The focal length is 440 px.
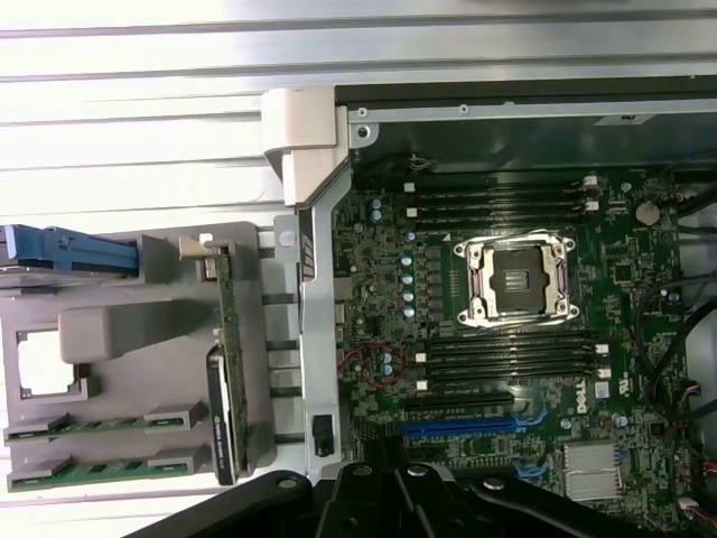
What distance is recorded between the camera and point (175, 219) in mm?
378

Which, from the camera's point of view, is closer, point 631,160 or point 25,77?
point 631,160

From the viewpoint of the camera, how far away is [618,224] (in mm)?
367

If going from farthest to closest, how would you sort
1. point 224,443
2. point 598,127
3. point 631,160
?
point 631,160 → point 224,443 → point 598,127

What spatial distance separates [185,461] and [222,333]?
0.129 meters

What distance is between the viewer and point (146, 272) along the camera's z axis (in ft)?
1.098

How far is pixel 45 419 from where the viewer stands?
0.353 meters

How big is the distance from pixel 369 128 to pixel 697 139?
22.3 cm

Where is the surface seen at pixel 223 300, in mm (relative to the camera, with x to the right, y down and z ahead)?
(-90, 18, 297)

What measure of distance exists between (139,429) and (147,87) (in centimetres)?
28.8

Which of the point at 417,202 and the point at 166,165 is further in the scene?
the point at 166,165

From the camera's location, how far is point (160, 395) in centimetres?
36.6

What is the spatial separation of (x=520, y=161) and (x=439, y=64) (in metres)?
0.119

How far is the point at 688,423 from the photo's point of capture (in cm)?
36.5

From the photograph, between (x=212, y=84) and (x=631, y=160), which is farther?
(x=212, y=84)

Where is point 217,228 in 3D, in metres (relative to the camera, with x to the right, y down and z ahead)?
(-0.118, -0.039, 0.373)

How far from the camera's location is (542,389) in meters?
0.363

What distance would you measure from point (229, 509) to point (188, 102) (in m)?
0.373

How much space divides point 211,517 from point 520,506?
0.206 ft

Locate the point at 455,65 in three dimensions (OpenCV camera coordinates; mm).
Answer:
(86, -183, 385)

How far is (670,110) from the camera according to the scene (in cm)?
22.0

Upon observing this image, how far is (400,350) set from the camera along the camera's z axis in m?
0.360

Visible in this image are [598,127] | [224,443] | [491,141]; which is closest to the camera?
[598,127]
